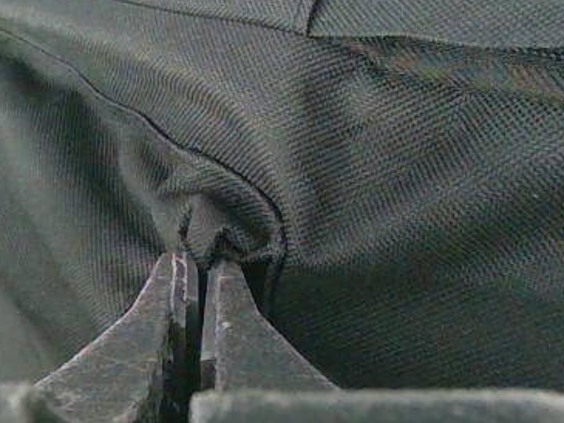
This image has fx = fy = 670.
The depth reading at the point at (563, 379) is 129 mm.
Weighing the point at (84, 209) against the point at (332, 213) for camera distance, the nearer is the point at (332, 213).
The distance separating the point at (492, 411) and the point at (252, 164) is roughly 116 mm.
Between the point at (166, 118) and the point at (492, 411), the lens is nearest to the point at (492, 411).
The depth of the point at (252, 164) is 148 mm.
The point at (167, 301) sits 110 mm from the camera.
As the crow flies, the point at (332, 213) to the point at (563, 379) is 53 mm.
